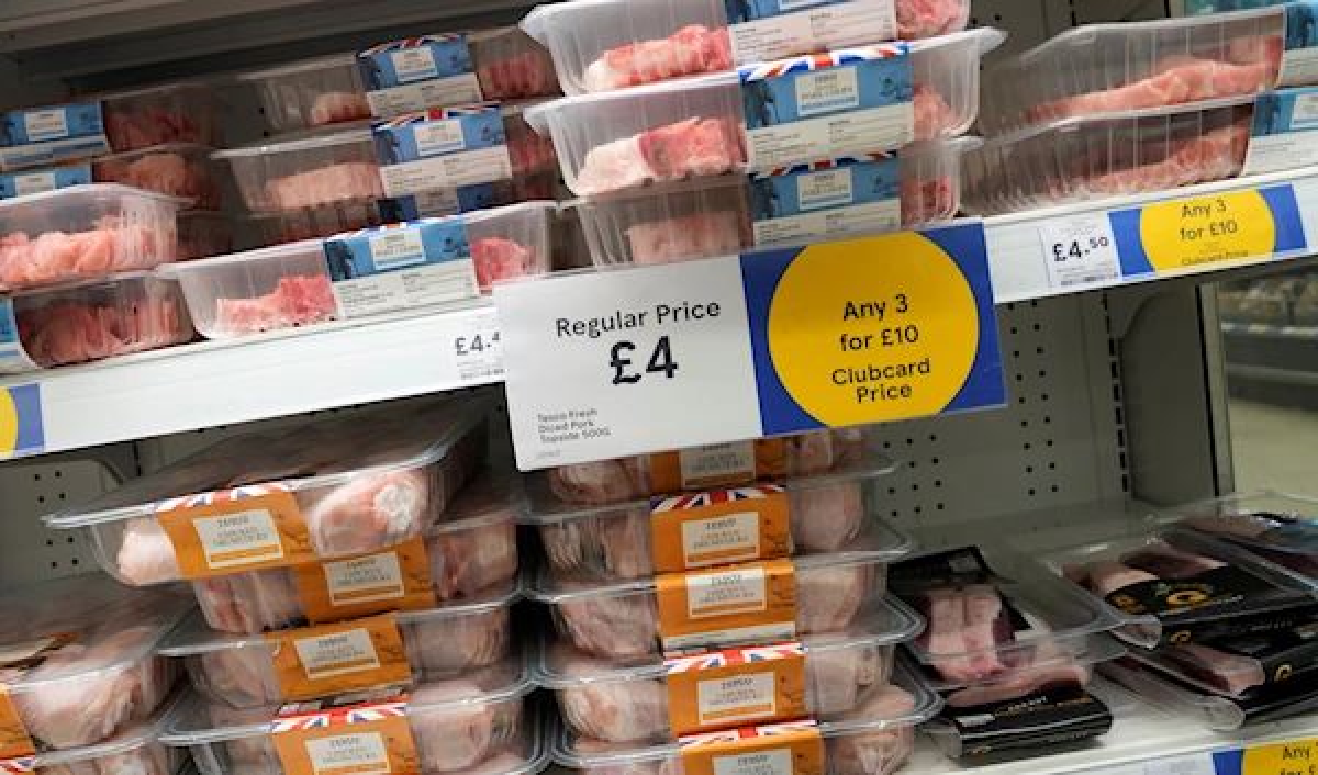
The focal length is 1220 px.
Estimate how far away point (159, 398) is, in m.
0.529
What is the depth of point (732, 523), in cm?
56.8
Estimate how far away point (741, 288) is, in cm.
50.7
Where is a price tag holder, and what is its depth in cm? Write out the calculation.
Pixel: (750, 347)
Edge pixels: (508, 378), (996, 317)
Size in pixels = sqrt((996 - 508)^2 + (378 - 317)^2) = 492 px
True size: about 20.5 cm
Distance from the camera = focal length * true size / size in pixels = 1220 * 20.5 / 492 = 50.8 cm
